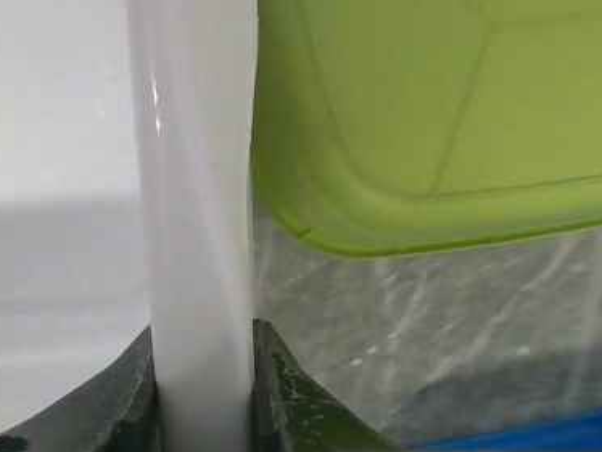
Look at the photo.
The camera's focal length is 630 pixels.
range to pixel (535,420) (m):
0.361
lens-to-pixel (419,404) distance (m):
0.351
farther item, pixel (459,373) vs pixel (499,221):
pixel (459,373)
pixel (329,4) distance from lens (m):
0.249
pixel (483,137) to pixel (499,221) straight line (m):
0.036
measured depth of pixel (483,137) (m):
0.261
